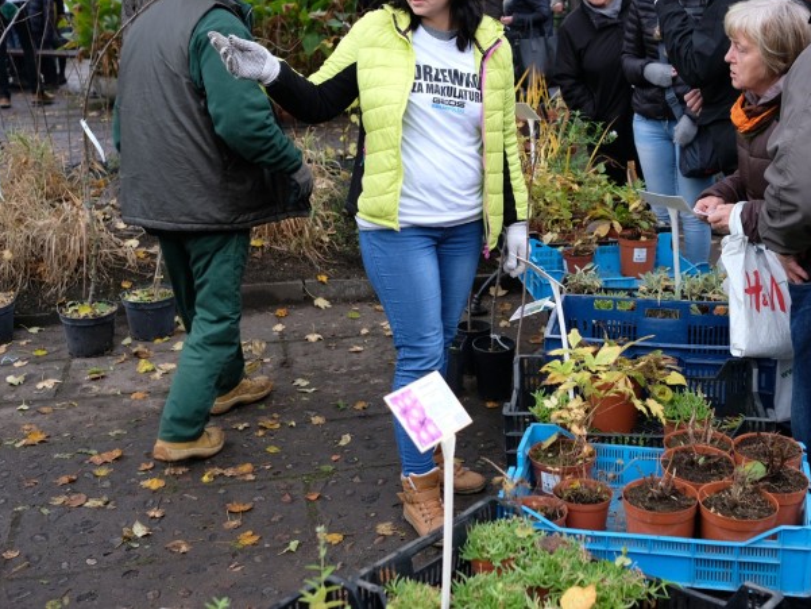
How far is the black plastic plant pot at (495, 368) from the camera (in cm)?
506.6
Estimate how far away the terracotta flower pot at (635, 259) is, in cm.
542.6
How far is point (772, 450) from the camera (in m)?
3.121
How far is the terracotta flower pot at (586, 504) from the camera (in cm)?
298.4
